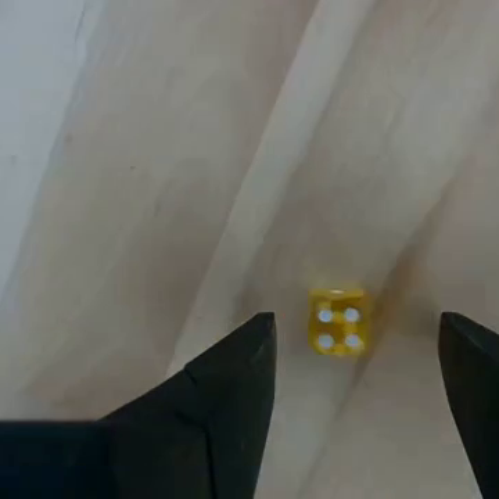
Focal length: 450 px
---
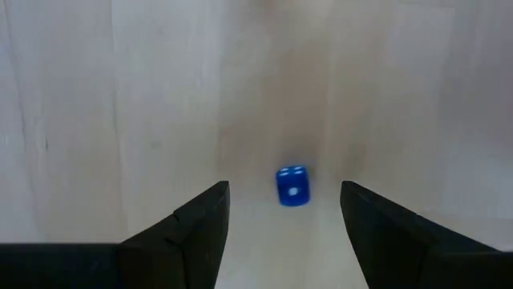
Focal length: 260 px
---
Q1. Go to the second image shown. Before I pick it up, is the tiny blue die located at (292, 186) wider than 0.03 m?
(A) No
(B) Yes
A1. A

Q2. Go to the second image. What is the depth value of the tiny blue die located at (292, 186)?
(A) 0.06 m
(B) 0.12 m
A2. B

